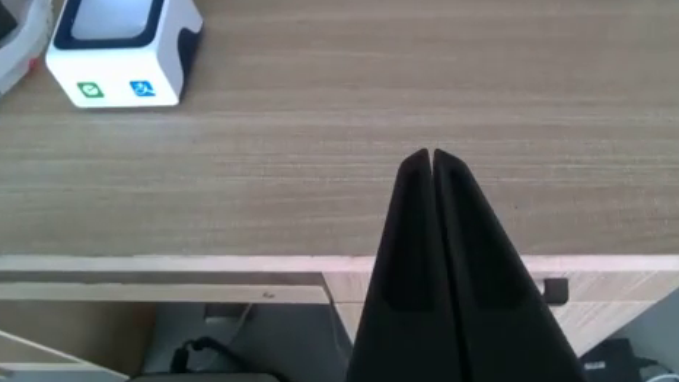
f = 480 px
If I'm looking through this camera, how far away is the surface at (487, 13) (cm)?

48.1 cm or so.

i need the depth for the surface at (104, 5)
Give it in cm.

Somewhere near 43.3 cm.

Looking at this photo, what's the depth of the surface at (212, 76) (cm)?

Depth: 46.9 cm.

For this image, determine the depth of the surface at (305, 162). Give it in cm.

Roughly 40.4 cm.

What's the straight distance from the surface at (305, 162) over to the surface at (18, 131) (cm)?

~26.6 cm

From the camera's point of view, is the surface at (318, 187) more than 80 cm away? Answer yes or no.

no

